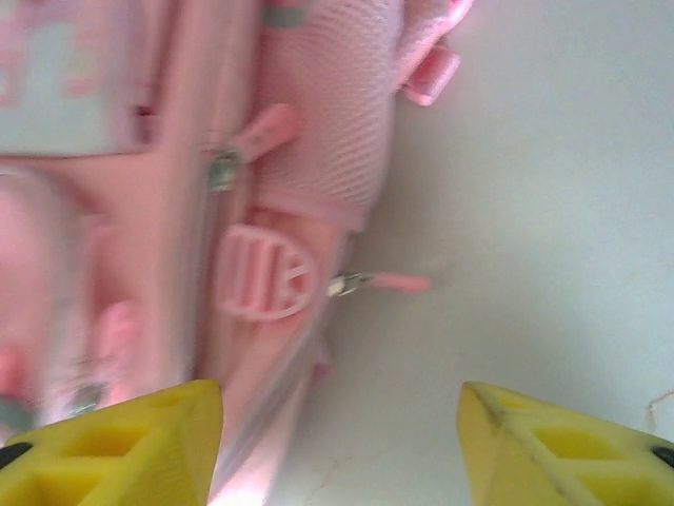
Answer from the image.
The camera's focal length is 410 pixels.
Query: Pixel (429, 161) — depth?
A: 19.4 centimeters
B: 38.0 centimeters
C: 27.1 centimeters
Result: A
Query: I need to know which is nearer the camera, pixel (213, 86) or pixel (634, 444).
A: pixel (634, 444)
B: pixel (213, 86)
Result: A
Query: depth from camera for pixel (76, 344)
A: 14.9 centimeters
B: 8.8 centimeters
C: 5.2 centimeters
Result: A
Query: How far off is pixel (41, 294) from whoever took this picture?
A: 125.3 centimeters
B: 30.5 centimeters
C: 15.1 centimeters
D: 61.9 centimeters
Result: C
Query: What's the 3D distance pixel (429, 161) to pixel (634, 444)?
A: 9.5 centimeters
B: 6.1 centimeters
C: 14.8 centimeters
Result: C
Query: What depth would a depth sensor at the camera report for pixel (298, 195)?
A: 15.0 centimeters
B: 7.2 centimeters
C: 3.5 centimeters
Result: A
